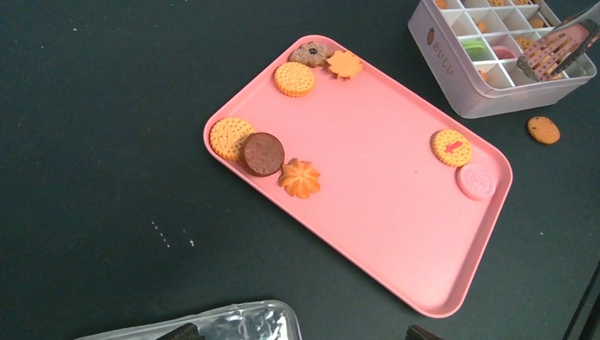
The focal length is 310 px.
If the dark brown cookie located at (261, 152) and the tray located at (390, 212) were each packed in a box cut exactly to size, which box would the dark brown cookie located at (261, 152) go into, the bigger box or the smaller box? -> the smaller box
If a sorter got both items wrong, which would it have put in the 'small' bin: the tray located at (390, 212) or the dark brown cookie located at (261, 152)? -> the tray
